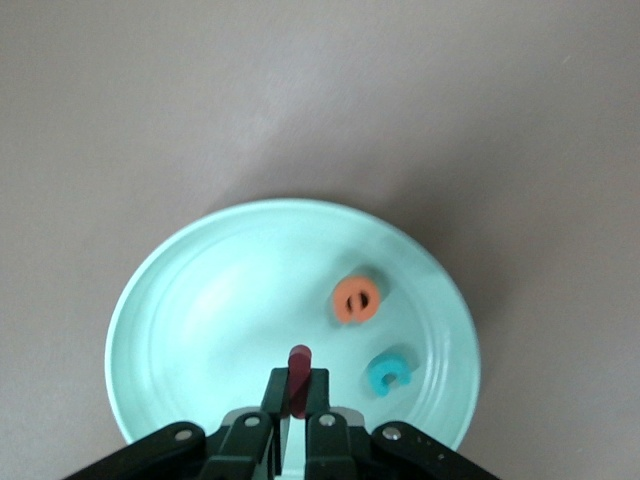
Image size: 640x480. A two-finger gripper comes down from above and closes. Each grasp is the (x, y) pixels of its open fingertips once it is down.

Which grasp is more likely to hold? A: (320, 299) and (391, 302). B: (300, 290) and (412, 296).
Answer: A

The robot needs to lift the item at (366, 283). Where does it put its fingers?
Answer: [[318, 277], [392, 315]]

